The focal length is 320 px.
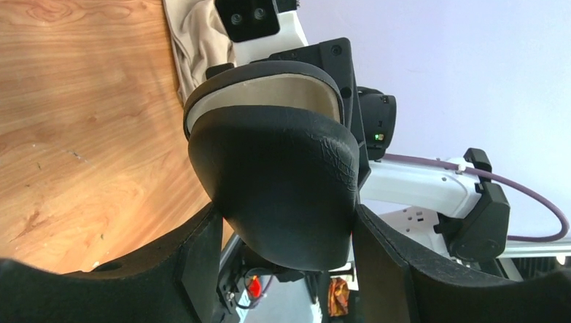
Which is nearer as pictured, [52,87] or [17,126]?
[17,126]

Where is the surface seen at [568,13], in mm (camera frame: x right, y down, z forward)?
(513, -268, 556)

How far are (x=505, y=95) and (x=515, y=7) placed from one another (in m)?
0.164

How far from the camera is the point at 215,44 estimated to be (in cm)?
46.7

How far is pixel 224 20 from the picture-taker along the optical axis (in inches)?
9.18

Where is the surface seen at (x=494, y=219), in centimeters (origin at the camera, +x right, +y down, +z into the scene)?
(23.7, 6.5, 34.7)

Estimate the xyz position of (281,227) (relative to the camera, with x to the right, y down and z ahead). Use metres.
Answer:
(-0.002, 0.026, 0.126)

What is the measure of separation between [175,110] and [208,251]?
37.7 centimetres

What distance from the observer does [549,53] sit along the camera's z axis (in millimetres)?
587

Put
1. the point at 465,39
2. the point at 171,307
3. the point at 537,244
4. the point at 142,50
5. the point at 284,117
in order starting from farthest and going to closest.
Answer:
the point at 537,244 → the point at 465,39 → the point at 142,50 → the point at 284,117 → the point at 171,307

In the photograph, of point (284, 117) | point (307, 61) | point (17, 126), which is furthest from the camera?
point (17, 126)

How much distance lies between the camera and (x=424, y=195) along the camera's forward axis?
36.4cm

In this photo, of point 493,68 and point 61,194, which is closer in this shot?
point 61,194

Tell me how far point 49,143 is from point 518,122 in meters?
0.797

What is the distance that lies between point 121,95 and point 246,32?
7.63 inches

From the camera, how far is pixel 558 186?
0.687m

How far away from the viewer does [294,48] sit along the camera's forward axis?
232 millimetres

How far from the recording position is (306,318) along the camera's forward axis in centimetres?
89.7

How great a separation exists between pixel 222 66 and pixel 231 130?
146mm

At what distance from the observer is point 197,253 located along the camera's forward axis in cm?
9.3

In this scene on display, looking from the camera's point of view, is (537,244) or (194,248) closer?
(194,248)

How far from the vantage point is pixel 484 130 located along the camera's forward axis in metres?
0.674

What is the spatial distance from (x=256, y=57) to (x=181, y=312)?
0.210 m
